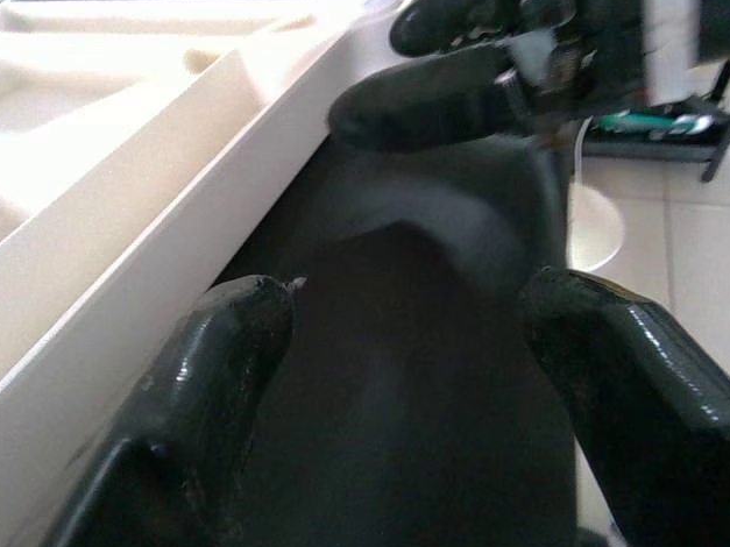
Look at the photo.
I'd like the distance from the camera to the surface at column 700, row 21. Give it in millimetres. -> 128
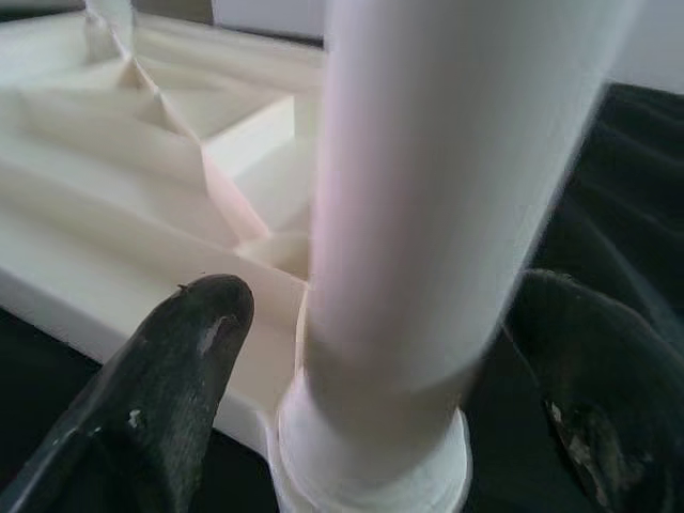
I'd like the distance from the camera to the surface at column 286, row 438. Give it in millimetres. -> 93
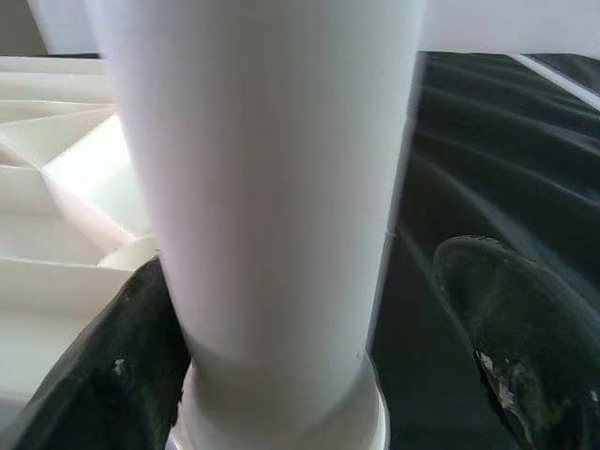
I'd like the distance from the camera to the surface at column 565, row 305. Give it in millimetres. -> 62
